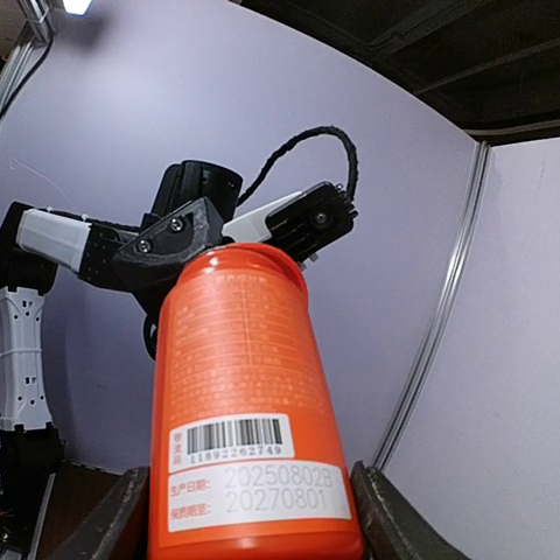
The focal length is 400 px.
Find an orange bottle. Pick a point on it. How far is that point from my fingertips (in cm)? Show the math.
Where the fingertips would meet: pixel (253, 488), depth ≈ 9.2 cm
Orange bottle: pixel (250, 483), depth ≈ 7.1 cm
Forward = object depth − fingertip depth = 7.1 − 9.2 = -2.1 cm
Right of the fingertips ≈ -0.1 cm
Down from the fingertips ≈ -1.4 cm
Distance = √(forward² + right² + down²) = √((-2.1)² + (-0.1)² + (-1.4)²) = 2.5 cm
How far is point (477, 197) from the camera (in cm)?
86.8
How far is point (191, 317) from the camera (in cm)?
10.8
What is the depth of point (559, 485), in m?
0.456
